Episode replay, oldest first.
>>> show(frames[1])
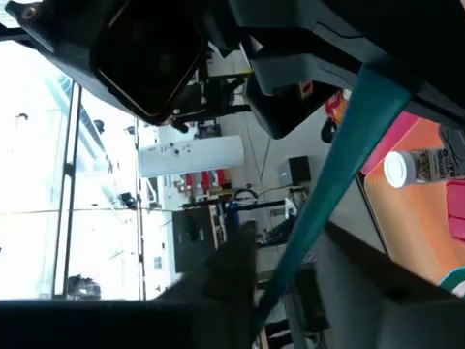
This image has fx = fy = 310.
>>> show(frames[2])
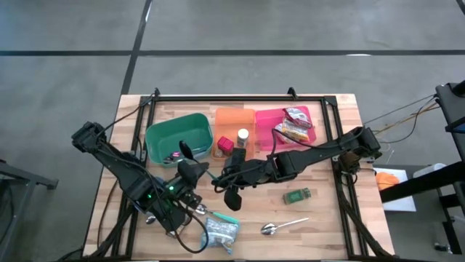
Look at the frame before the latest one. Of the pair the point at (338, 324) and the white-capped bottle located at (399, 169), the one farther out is the white-capped bottle located at (399, 169).
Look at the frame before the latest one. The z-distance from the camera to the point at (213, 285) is 2.5 in.
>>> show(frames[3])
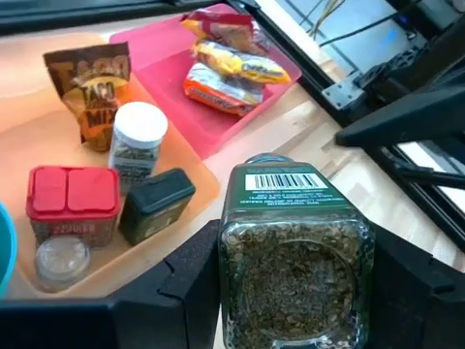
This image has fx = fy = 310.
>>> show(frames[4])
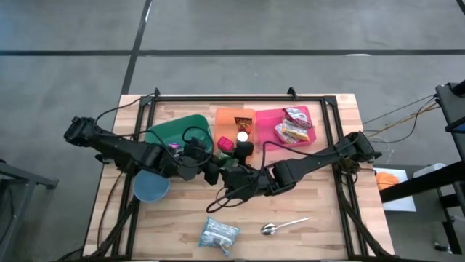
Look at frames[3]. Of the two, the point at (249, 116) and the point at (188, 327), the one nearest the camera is the point at (188, 327).
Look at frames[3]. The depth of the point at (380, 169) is 23.0 in.
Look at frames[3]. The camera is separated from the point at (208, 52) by 18.0 in.
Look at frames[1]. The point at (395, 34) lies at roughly 3.1 in from the camera.
